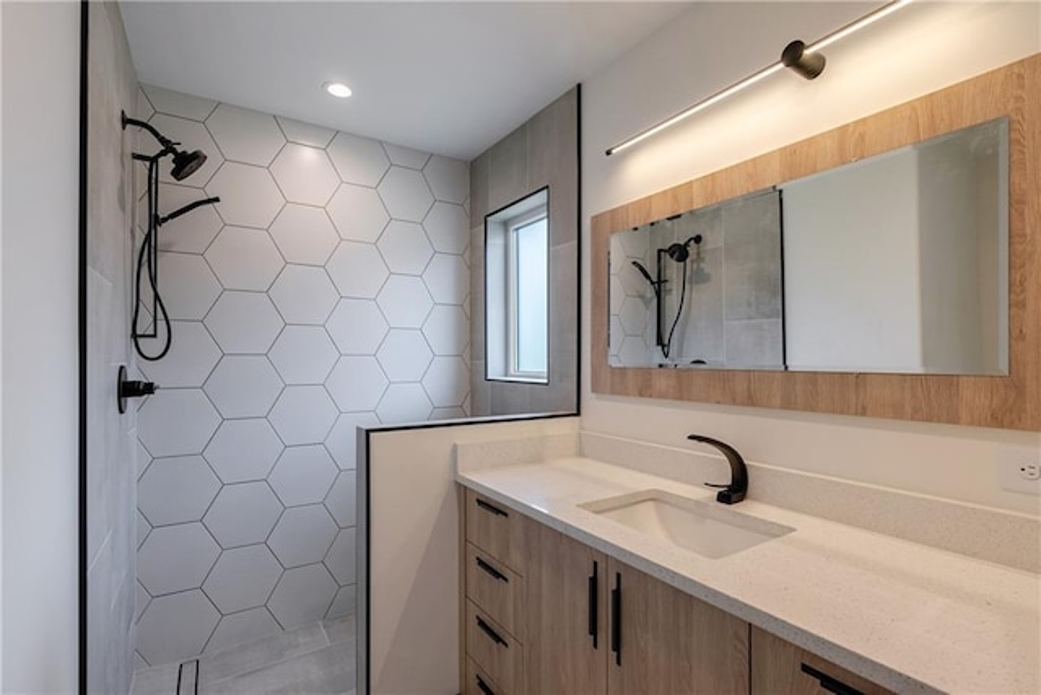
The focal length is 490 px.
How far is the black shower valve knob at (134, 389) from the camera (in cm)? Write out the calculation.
Edge pixels: (123, 365), (123, 413)
Actual span ~ 16.5 cm
Span in the image = 413 - 365 = 48 px
Distance = focal length * actual span / span in the image = 490 * 16.5 / 48 = 168.4 cm
